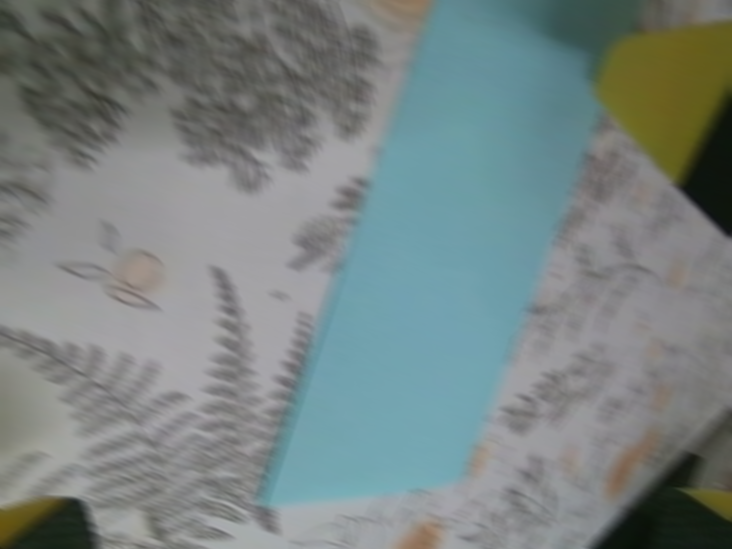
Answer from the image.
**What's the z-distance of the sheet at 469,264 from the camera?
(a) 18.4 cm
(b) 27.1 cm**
a

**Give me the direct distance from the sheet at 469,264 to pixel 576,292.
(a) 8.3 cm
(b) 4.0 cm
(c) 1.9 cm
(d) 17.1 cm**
a

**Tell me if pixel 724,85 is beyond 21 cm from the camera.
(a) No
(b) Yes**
a

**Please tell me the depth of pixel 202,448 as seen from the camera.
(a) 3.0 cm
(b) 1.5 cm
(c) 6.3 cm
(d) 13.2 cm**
d

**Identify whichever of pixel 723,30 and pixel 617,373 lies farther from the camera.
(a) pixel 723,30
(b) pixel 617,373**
b

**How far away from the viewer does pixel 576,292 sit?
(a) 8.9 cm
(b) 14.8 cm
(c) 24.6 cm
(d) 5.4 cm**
c

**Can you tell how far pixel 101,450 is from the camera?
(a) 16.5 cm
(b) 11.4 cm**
b

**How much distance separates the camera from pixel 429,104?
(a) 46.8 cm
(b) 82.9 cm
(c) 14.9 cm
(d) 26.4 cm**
c

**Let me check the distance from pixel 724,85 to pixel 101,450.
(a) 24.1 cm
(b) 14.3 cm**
b

